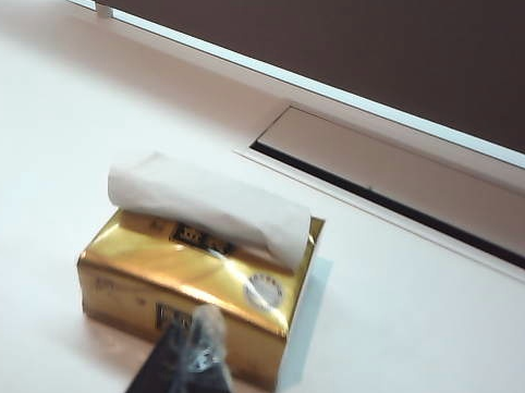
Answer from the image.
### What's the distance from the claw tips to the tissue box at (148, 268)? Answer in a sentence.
I estimate 21.0 cm.

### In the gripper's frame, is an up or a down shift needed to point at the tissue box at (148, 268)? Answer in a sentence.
Shift down.

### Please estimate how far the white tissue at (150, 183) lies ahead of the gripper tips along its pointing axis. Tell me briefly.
18.6 cm along the approach axis.

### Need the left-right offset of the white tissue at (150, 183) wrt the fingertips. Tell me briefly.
Estimate: 4.9 cm left.

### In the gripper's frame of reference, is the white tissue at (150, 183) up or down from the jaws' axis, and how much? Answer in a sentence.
Go 10.7 cm down.

